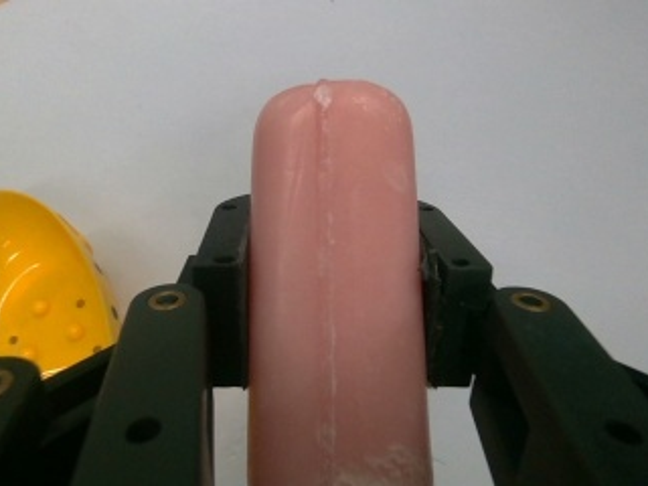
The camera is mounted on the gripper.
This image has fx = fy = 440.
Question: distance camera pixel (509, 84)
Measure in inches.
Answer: About 11.2 in

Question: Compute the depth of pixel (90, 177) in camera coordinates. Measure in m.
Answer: About 0.243 m

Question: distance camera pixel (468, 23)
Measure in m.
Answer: About 0.302 m

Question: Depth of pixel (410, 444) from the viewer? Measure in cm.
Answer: About 7.5 cm

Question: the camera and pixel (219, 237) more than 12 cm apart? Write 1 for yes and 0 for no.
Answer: 0

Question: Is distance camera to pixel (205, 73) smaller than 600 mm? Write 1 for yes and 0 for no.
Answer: 1

